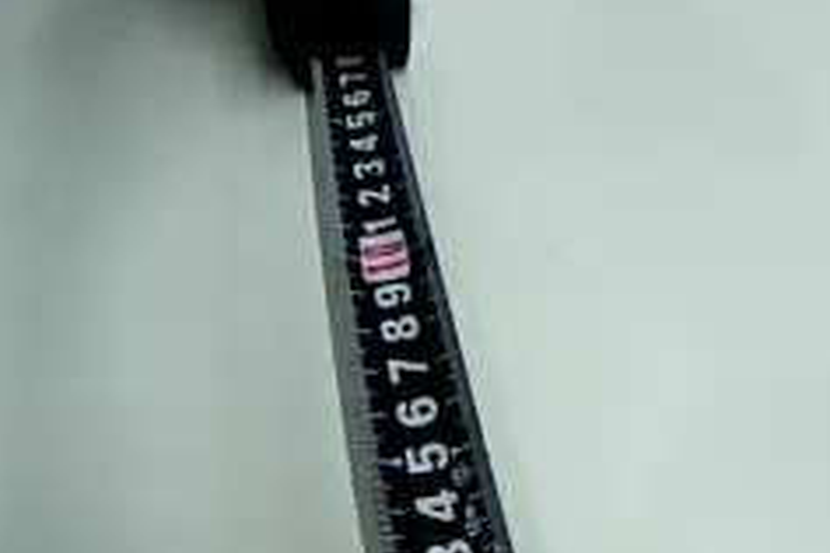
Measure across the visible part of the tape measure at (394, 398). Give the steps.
True size ≈ 2.5 cm
Edge pixels: (346, 411), (468, 379)
Size in pixels = sqrt((468 - 346)^2 + (411 - 379)^2) = 126 px
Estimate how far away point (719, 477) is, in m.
0.141
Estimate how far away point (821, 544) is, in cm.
13.1
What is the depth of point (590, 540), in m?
0.136
